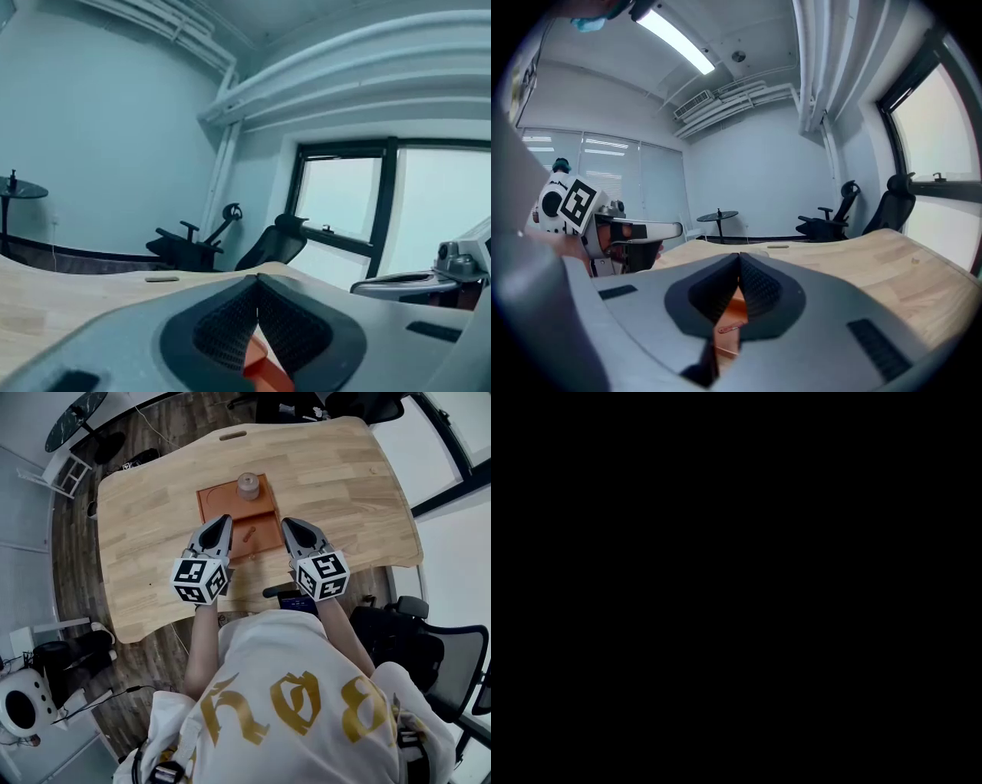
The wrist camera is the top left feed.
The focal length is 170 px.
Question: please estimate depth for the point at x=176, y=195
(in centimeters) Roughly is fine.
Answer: 200cm

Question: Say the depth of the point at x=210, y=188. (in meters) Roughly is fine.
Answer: 1.97m

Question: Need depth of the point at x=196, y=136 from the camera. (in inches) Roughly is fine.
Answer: 82in

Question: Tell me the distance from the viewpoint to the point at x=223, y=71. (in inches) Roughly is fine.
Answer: 75in

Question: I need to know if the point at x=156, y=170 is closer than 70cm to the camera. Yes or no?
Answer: no

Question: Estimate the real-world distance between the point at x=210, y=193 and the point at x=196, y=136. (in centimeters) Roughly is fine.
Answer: 77cm

